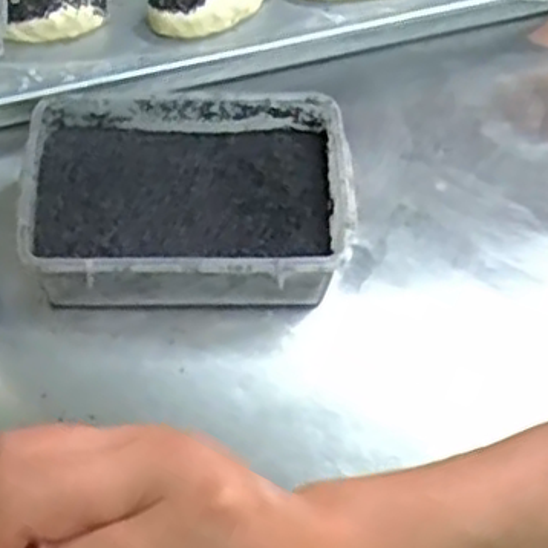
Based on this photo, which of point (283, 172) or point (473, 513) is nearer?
point (473, 513)

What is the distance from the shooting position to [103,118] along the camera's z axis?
66.8cm

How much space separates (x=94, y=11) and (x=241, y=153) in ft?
0.669

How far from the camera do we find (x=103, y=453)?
9.46 inches

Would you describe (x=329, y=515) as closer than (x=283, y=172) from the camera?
Yes

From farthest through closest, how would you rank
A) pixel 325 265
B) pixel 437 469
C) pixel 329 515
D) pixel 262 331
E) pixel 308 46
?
pixel 308 46, pixel 262 331, pixel 325 265, pixel 437 469, pixel 329 515

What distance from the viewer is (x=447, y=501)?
317 millimetres

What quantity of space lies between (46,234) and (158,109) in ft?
0.406

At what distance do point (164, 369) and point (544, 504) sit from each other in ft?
1.116

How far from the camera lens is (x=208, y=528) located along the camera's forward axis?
0.226 m

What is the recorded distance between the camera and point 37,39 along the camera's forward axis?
2.524 ft

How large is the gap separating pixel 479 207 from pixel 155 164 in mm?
236

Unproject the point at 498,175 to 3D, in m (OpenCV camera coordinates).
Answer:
(0.164, -0.073, 0.721)

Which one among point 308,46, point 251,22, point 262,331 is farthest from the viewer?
point 251,22

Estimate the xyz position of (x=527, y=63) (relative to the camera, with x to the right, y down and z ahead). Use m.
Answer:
(0.199, -0.166, 0.776)

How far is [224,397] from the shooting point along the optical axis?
0.615 meters

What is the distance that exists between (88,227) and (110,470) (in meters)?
0.400

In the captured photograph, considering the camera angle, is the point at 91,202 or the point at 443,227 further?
the point at 443,227

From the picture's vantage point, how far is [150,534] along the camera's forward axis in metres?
0.225

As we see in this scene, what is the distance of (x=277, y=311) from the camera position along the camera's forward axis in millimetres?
650

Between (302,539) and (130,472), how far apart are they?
0.172 ft

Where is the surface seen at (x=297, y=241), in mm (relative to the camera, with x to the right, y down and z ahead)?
(16, -22, 648)

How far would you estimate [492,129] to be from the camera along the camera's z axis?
0.747 m
